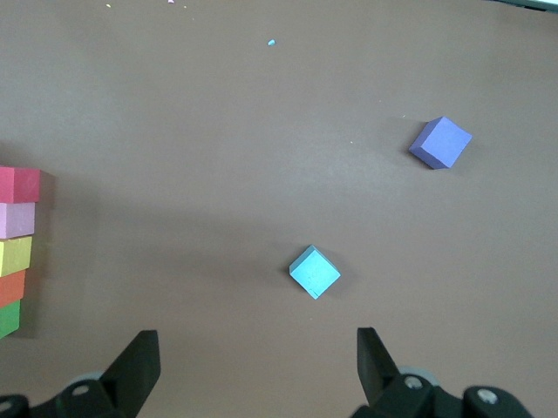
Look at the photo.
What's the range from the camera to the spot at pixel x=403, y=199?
60.2 cm
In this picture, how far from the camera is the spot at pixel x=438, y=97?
58.9 cm
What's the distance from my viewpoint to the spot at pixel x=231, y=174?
60.2 cm
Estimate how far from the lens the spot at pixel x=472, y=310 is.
61.4 cm
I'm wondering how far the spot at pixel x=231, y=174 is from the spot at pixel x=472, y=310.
50.4 cm
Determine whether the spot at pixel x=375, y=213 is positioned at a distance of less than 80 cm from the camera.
yes
